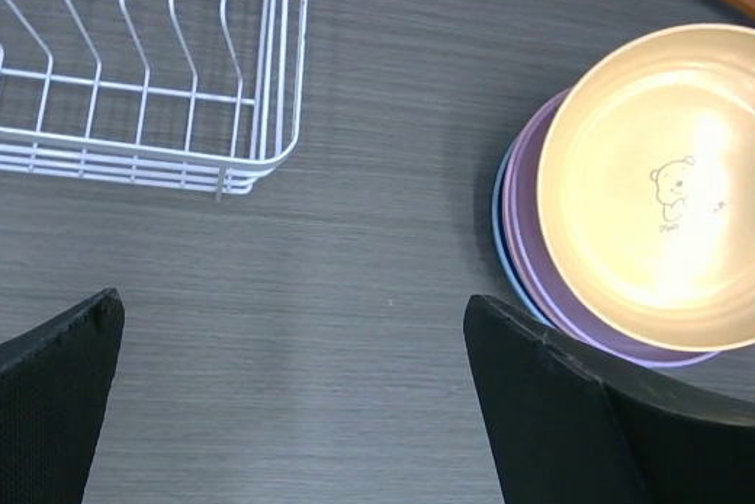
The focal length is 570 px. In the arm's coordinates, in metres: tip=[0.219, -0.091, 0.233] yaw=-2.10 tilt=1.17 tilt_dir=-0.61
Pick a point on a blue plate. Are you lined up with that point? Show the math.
Blue plate: at (500, 180)
Going straight down, the gripper lands at: (237, 365)
Error right in the picture ≈ 0.171 m
Error up in the picture ≈ 0.123 m
Picture right, in the arm's axes = (cos(yaw), sin(yaw)) = (cos(-2.10), sin(-2.10)) = (-0.505, -0.863)
Picture up, in the arm's axes = (-sin(yaw), cos(yaw)) = (0.863, -0.505)
Move = error right × picture right + error up × picture up = 0.171 × (-0.505, -0.863) + 0.123 × (0.863, -0.505) = (0.020, -0.210) m
Target = tip + move = (0.219, -0.091) + (0.020, -0.210) = (0.239, -0.301) m
Length of the move = √(0.020² + (-0.210)²) = 0.211 m
Lined up (within 0.02 m)? 0.211 ≥ 0.02, so no
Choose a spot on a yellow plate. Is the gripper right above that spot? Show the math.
Yellow plate: at (656, 176)
Going straight down, the gripper lands at: (237, 365)
Error right in the picture ≈ 0.260 m
Error up in the picture ≈ 0.117 m
Picture right, in the arm's axes = (cos(yaw), sin(yaw)) = (cos(-2.10), sin(-2.10)) = (-0.505, -0.863)
Picture up, in the arm's axes = (-sin(yaw), cos(yaw)) = (0.863, -0.505)
Move = error right × picture right + error up × picture up = 0.260 × (-0.505, -0.863) + 0.117 × (0.863, -0.505) = (-0.030, -0.283) m
Target = tip + move = (0.219, -0.091) + (-0.030, -0.283) = (0.189, -0.374) m
Length of the move = √((-0.030)² + (-0.283)²) = 0.285 m
Lined up (within 0.02 m)? 0.285 ≥ 0.02, so no
